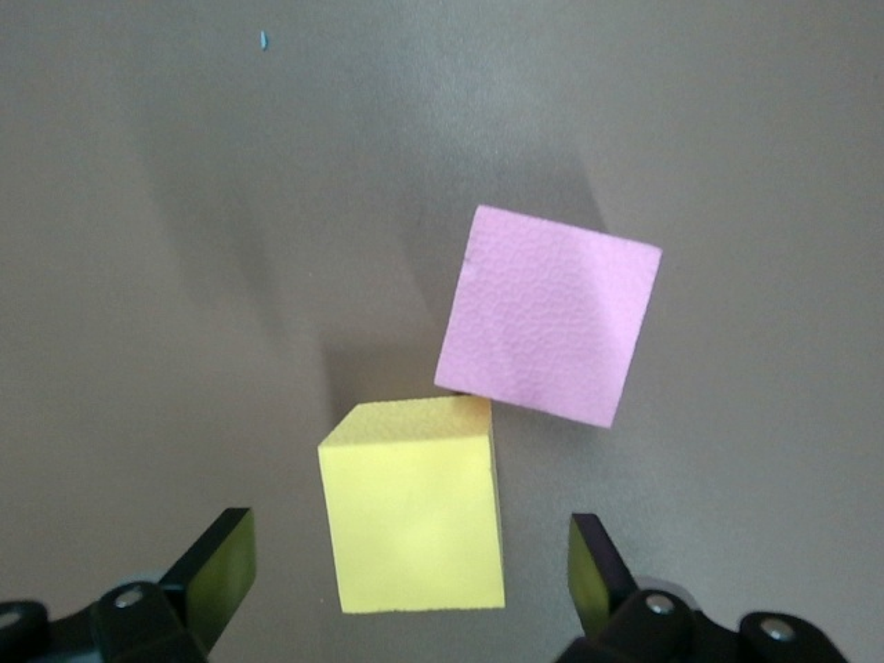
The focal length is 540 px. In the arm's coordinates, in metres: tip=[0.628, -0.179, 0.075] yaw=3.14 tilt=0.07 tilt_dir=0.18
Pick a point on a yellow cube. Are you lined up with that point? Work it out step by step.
Yellow cube: at (406, 466)
Where the gripper would land: (421, 510)
Gap right in the image ≈ -0.004 m
Gap up in the image ≈ 0.016 m
Image right, in the arm's axes = (cos(yaw), sin(yaw)) = (cos(3.14), sin(3.14)) = (-1.000, 0.002)
Image up, in the arm's axes = (-sin(yaw), cos(yaw)) = (-0.002, -1.000)
Move = gap right × image right + gap up × image up = -0.004 × (-1.000, 0.002) + 0.016 × (-0.002, -1.000) = (0.004, -0.016) m
Target = tip + move = (0.628, -0.179) + (0.004, -0.016) = (0.632, -0.195) m
Length of the move = √(0.004² + (-0.016)²) = 0.016 m
Lined up (within 0.02 m)? 0.016 < 0.02, so yes
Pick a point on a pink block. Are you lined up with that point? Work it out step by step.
Pink block: at (550, 297)
Where the gripper would land: (421, 510)
Gap right in the image ≈ 0.044 m
Gap up in the image ≈ 0.073 m
Image right, in the arm's axes = (cos(yaw), sin(yaw)) = (cos(3.14), sin(3.14)) = (-1.000, 0.002)
Image up, in the arm's axes = (-sin(yaw), cos(yaw)) = (-0.002, -1.000)
Move = gap right × image right + gap up × image up = 0.044 × (-1.000, 0.002) + 0.073 × (-0.002, -1.000) = (-0.044, -0.073) m
Target = tip + move = (0.628, -0.179) + (-0.044, -0.073) = (0.584, -0.252) m
Length of the move = √((-0.044)² + (-0.073)²) = 0.085 m
Lined up (within 0.02 m)? 0.085 ≥ 0.02, so no
